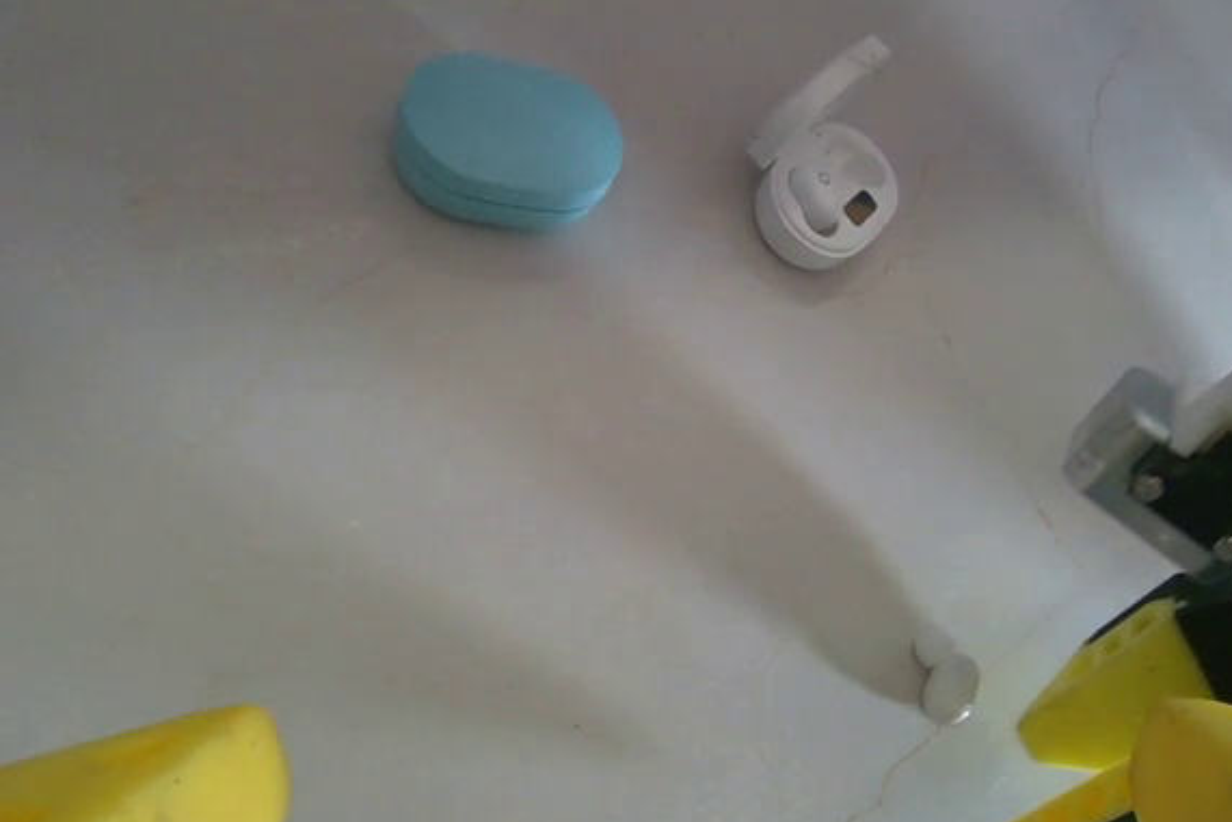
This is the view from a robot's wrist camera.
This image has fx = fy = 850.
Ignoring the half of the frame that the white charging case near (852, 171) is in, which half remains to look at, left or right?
left
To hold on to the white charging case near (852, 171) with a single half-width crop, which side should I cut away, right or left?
left
